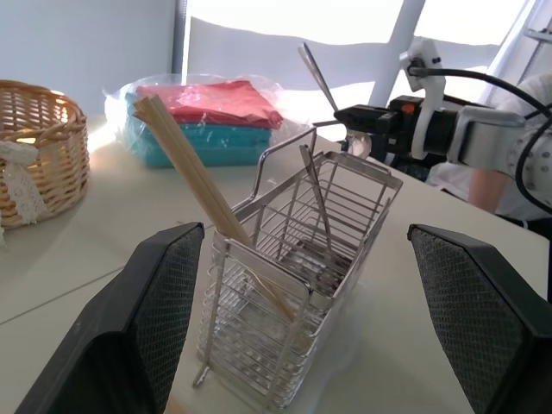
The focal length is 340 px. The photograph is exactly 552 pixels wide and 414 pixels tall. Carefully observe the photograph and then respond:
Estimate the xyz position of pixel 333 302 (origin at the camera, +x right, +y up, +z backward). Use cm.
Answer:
(2.9, -5.0, -18.0)

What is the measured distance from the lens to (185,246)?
0.087 m

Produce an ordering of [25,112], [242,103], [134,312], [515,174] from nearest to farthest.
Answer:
[134,312]
[515,174]
[25,112]
[242,103]

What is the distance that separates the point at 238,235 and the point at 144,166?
1.196 feet

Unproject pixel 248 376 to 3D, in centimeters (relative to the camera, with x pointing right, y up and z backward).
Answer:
(-2.2, -12.8, -25.7)

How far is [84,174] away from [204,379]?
0.301 meters

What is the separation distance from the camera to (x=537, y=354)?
5.7 centimetres

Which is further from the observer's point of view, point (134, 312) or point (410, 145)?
point (410, 145)

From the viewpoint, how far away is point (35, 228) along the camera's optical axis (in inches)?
14.35

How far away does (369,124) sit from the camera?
14.47 inches

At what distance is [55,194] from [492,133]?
17.86 inches

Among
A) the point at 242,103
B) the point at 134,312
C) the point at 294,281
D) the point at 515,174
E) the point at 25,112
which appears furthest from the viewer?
the point at 242,103

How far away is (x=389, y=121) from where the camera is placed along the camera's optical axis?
0.349 metres

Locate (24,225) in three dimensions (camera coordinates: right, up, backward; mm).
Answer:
(-272, -20, -365)

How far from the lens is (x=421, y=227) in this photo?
100 mm

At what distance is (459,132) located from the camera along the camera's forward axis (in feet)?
1.109

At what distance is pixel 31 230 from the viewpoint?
14.23 inches

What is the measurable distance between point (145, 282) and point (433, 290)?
7.1 centimetres

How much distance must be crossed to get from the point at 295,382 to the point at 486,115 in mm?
297

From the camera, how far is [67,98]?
1.393ft

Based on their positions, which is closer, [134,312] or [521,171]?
[134,312]

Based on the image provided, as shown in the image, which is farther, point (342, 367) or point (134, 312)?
point (342, 367)

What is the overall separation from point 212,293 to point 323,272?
0.177 m
